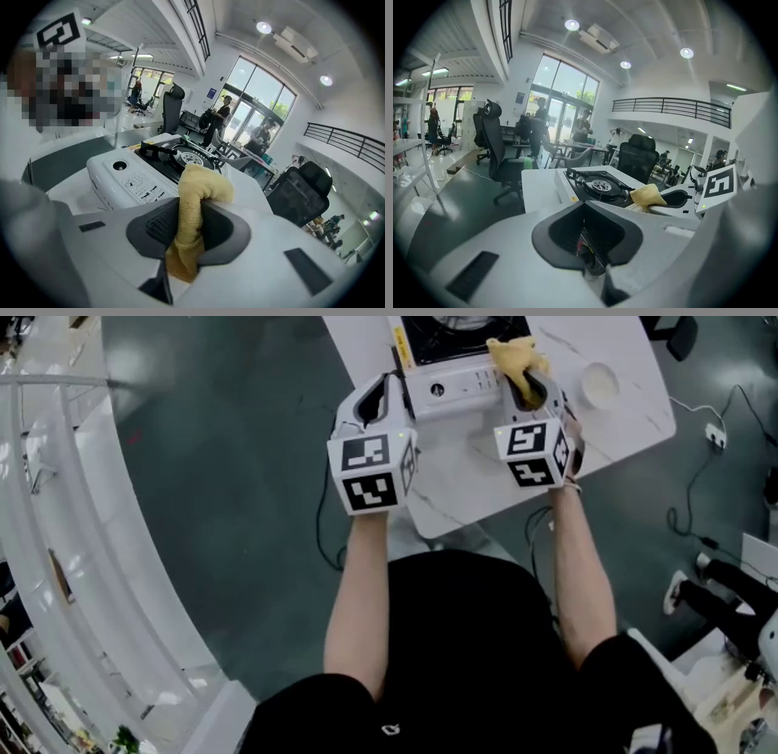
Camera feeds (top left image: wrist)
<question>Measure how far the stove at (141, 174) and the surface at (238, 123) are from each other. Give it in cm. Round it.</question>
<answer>approximately 463 centimeters</answer>
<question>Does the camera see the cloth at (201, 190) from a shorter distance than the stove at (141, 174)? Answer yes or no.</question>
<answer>yes</answer>
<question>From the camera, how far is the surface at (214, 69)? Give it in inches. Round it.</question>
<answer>approximately 123 inches</answer>
